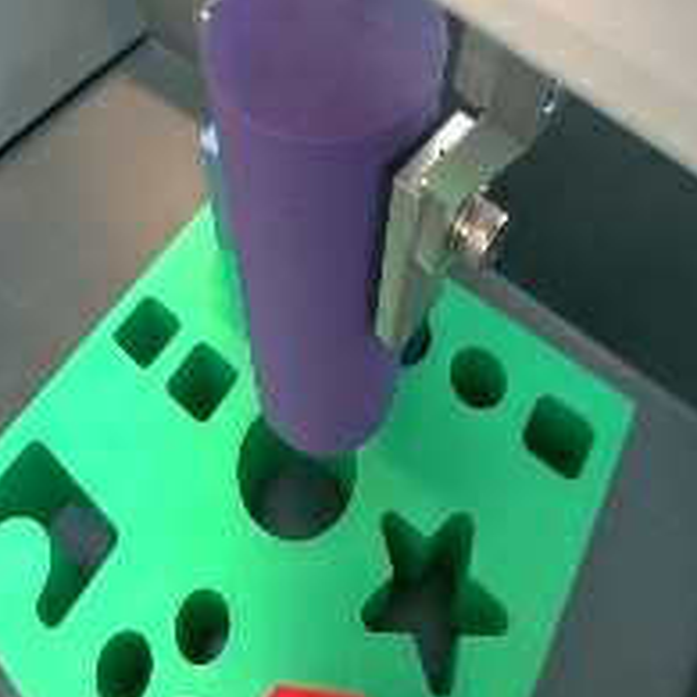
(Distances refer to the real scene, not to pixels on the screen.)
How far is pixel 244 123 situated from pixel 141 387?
17.6 centimetres

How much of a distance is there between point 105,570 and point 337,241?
0.529 ft

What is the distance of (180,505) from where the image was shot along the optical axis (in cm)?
23.5

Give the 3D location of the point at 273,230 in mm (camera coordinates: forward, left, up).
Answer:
(126, 17, 20)

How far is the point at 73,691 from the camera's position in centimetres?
20.1

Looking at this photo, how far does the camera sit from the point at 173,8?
43.3 centimetres

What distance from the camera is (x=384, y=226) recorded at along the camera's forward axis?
13.0cm

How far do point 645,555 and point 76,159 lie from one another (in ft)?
1.350

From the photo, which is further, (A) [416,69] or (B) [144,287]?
(B) [144,287]

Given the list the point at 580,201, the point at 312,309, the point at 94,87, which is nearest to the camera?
the point at 312,309

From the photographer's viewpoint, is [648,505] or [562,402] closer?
[562,402]

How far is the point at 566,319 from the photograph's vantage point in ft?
1.134

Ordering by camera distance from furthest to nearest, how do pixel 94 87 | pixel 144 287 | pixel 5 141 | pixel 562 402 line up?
pixel 94 87
pixel 5 141
pixel 144 287
pixel 562 402

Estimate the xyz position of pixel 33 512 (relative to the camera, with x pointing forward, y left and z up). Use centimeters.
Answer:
(26.4, 15.6, -6.1)

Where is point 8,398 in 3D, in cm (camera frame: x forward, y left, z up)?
(31.1, 20.0, -2.2)

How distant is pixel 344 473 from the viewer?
0.277 metres

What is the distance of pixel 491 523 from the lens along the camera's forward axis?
0.237 m

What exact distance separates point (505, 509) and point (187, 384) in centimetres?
15.6

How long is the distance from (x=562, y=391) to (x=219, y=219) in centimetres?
18.0

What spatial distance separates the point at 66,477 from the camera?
25.8 cm

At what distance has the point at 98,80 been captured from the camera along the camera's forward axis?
1.453ft

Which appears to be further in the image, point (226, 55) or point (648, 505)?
point (648, 505)

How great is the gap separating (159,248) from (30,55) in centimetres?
17.9
